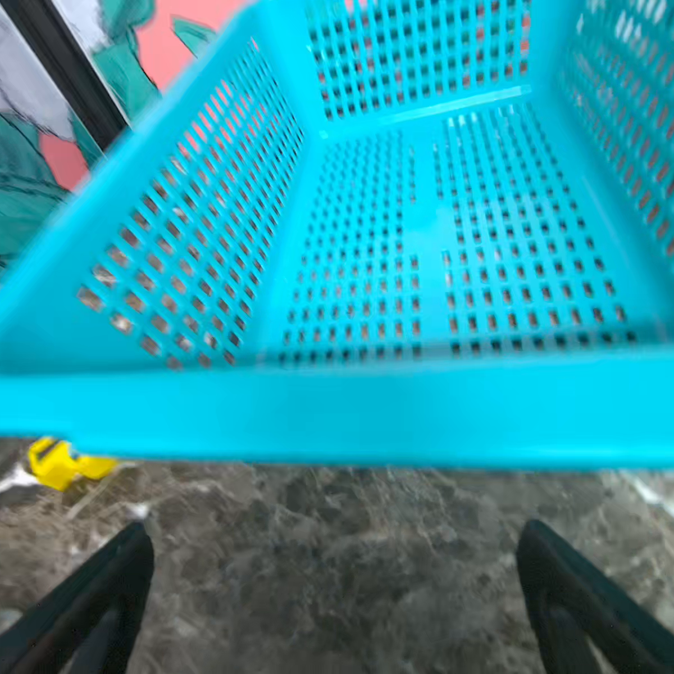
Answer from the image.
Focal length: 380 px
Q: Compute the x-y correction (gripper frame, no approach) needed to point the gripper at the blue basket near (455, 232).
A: Right by 7.4 centimeters, then up by 3.3 centimeters.
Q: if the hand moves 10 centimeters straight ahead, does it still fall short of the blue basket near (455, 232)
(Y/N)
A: Y.
